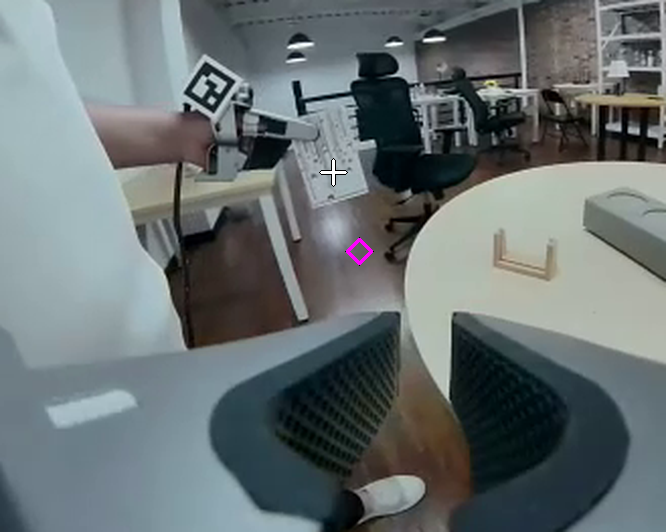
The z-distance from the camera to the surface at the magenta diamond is six feet.
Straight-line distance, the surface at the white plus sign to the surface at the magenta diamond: five feet.
